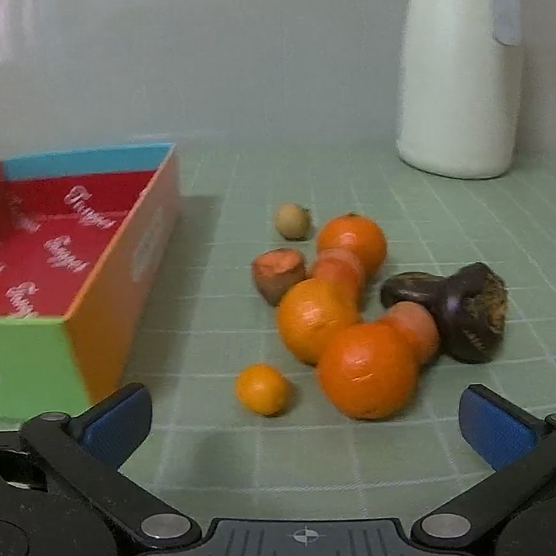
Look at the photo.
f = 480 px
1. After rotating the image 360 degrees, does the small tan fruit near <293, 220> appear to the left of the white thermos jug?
yes
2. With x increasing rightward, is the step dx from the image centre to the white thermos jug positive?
yes
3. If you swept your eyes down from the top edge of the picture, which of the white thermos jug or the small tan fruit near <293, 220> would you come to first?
the white thermos jug
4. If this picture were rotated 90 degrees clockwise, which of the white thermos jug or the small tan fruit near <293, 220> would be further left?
the small tan fruit
